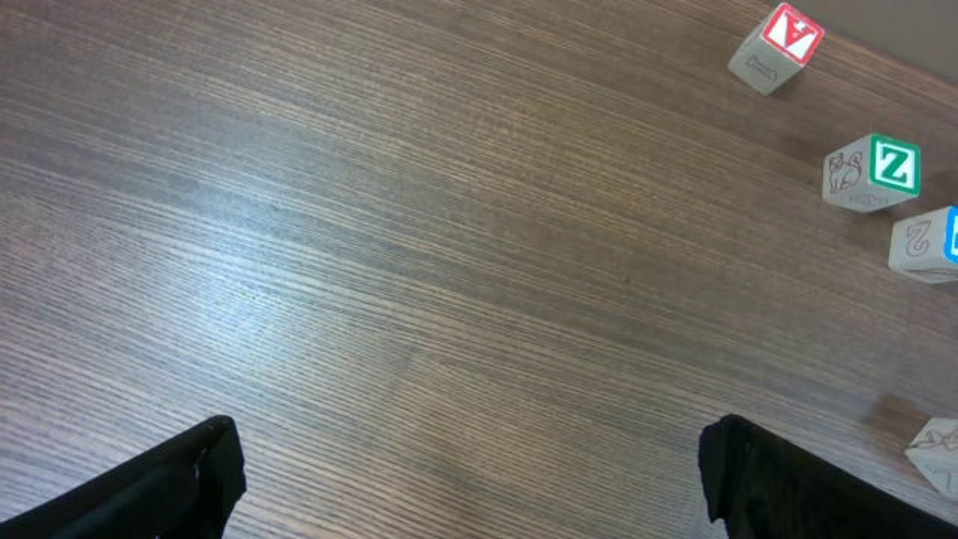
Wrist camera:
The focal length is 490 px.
Relative to my fingertips, how far to the side is the blue-faced cube at (x=922, y=253)?
A. 23.8 cm left B. 23.8 cm right
Answer: B
Forward gap along the tool axis between gripper tips and the blue-faced cube at (x=922, y=253)?
A. 8.8 cm B. 32.0 cm C. 16.7 cm D. 61.1 cm
Answer: C
